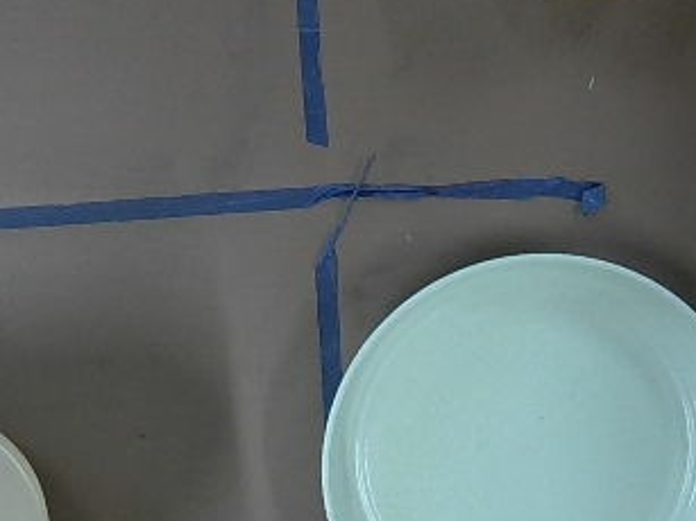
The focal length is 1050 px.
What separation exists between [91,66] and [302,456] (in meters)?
0.209

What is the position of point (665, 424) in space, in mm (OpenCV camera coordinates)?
(150, 78, 504)

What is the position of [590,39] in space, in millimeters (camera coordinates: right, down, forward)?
(111, -102, 484)

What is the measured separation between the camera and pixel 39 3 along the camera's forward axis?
0.468 metres

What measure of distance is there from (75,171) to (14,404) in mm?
115

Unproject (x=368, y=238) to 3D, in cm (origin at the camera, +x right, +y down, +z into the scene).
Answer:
(0.9, -1.0, 49.2)

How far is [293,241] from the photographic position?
49.0cm

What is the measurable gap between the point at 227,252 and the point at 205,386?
0.065 meters

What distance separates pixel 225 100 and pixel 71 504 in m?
0.207

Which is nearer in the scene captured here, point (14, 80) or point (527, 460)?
point (14, 80)

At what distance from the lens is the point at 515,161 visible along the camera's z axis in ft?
1.610

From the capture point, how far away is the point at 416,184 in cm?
49.0

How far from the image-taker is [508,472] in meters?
0.505

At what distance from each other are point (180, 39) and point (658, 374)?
0.891 ft

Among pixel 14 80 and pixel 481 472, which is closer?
pixel 14 80

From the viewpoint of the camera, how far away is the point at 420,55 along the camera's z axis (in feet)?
1.578

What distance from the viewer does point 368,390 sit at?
48.6 centimetres

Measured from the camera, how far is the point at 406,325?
0.481m

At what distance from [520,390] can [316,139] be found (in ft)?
0.499

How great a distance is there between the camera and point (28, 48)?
0.471 meters
